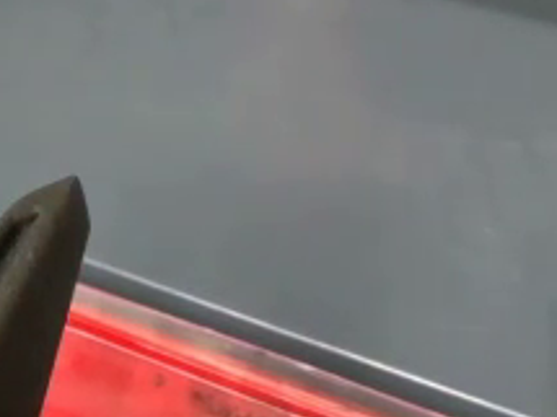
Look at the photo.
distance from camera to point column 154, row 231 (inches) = 8.2
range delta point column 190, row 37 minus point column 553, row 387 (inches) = 3.2
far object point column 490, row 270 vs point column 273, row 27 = point column 273, row 27
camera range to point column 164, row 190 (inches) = 8.6
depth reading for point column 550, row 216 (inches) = 8.1
